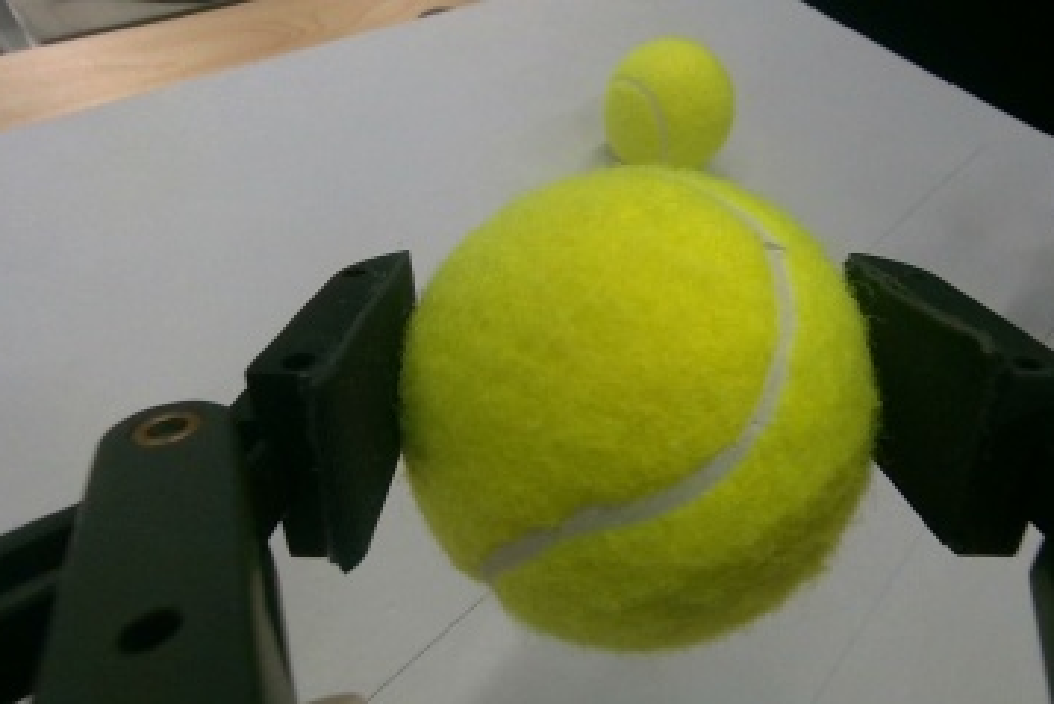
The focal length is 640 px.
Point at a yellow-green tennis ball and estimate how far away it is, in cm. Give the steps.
Pixel: (669, 89)
Edge pixels: (607, 103), (731, 103)
Span in the image = 731 − 607 = 124 px
Physical span ≈ 5.9 cm
Distance = focal length × physical span / span in the image = 640 × 5.9 / 124 = 30.5 cm
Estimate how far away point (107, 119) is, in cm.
29.9
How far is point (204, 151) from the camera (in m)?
0.30
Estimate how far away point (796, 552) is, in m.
0.07
